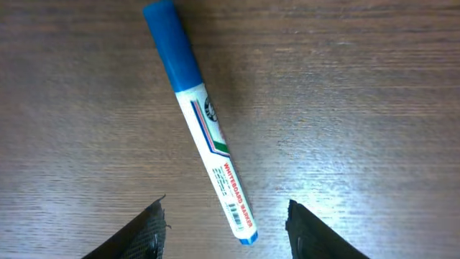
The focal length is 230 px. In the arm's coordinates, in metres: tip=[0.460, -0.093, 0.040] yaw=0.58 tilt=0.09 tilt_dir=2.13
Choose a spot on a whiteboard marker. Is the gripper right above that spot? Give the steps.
Whiteboard marker: at (207, 129)
Where the gripper would land: (227, 172)
Gap right in the image ≈ -0.011 m
Gap up in the image ≈ 0.024 m
Image right, in the arm's axes = (cos(yaw), sin(yaw)) = (cos(0.58), sin(0.58)) = (0.836, 0.548)
Image up, in the arm's axes = (-sin(yaw), cos(yaw)) = (-0.548, 0.836)
Move = gap right × image right + gap up × image up = -0.011 × (0.836, 0.548) + 0.024 × (-0.548, 0.836) = (-0.022, 0.014) m
Goal = tip + move = (0.460, -0.093) + (-0.022, 0.014) = (0.438, -0.079) m
Length of the move = √((-0.022)² + 0.014²) = 0.026 m
Lined up (within 0.02 m)? 0.026 ≥ 0.02, so no
